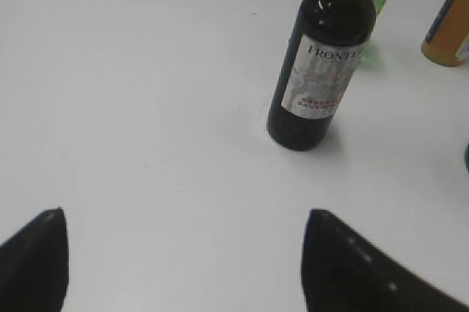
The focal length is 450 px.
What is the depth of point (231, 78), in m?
0.540
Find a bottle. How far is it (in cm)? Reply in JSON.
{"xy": [334, 23], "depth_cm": 34.5}
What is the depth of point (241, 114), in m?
0.498
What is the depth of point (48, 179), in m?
0.425
